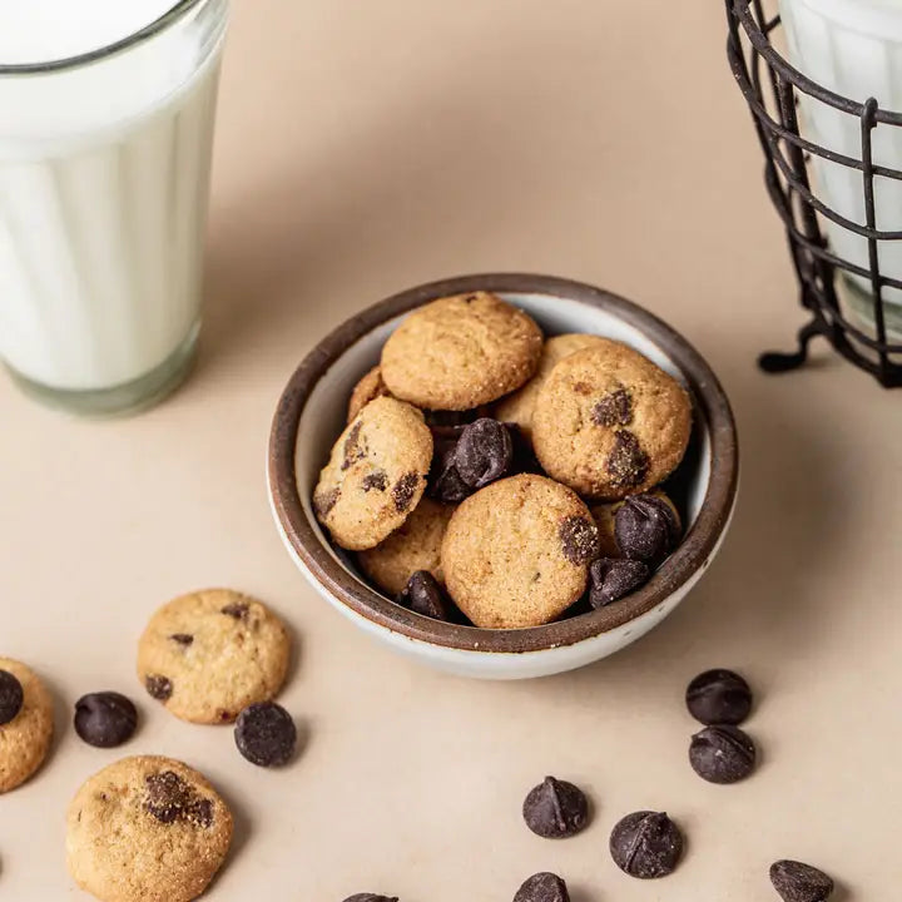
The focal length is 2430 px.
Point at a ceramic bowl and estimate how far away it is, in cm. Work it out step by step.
Pixel: (471, 643)
Edges: (268, 477), (734, 485)
Size in the image = √((734 - 268)² + (485 - 477)²) = 466 px
Actual size ≈ 9.3 cm
Depth = focal length × actual size / size in the image = 2430 × 9.3 / 466 = 48.5 cm
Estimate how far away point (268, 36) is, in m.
0.634
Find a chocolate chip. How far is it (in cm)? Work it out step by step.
Pixel: (647, 844)
Edges: (610, 842), (682, 847)
Size in the image = √((682 - 610)² + (847 - 842)²) = 72 px
Actual size ≈ 1.4 cm
Depth = focal length × actual size / size in the image = 2430 × 1.4 / 72 = 47.2 cm
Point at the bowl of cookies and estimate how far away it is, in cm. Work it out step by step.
Pixel: (505, 474)
Edges: (268, 470), (734, 474)
Size in the image = √((734 - 268)² + (474 - 470)²) = 466 px
Actual size ≈ 9.2 cm
Depth = focal length × actual size / size in the image = 2430 × 9.2 / 466 = 48.0 cm
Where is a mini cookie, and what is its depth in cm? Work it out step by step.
Pixel: (610, 422)
Edges: (533, 421), (690, 424)
Size in the image = √((690 - 533)² + (424 - 421)²) = 157 px
Actual size ≈ 3.1 cm
Depth = focal length × actual size / size in the image = 2430 × 3.1 / 157 = 48.0 cm
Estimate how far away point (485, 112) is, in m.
0.612
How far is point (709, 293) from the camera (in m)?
0.568
